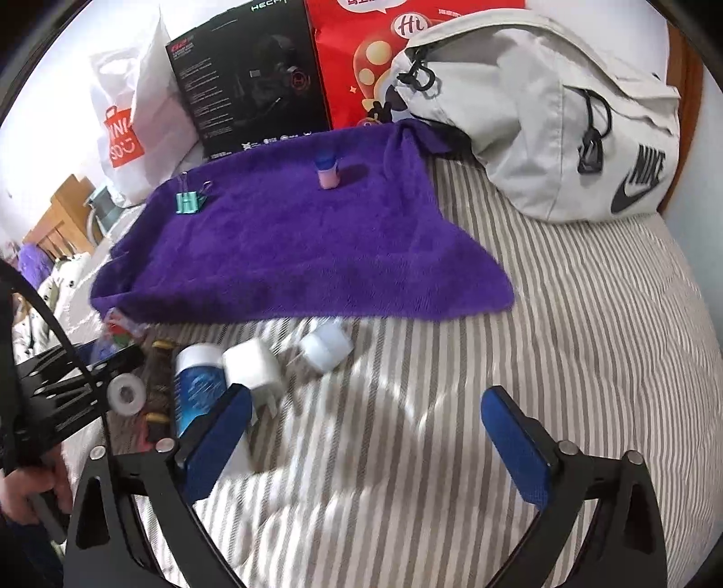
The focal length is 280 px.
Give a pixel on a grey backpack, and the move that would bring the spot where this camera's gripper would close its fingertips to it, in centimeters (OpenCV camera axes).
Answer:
(542, 113), offset (11.9, -16.9, -0.3)

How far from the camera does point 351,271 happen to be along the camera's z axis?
14.7 cm

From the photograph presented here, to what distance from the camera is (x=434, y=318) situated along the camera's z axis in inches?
6.27

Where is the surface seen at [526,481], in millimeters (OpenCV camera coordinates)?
(50, 55, 65)

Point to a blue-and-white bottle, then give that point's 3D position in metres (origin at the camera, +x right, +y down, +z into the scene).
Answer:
(199,385), at (-0.087, 0.040, 0.122)

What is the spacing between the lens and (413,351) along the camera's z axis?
0.504ft

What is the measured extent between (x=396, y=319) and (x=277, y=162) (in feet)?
0.782

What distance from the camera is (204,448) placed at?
67 mm

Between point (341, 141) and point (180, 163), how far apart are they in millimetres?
274

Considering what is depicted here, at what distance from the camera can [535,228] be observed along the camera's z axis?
0.200 m

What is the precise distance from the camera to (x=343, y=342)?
0.145 m

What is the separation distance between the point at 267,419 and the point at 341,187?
0.680ft

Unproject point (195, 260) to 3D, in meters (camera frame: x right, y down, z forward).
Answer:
(-0.160, -0.044, 0.220)

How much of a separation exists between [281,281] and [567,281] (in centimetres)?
19.7

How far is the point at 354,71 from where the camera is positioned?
0.216 m

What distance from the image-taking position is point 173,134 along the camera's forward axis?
0.275m

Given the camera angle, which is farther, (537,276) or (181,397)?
(537,276)

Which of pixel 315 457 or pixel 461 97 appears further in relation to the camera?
pixel 461 97

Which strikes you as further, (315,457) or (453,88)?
(453,88)
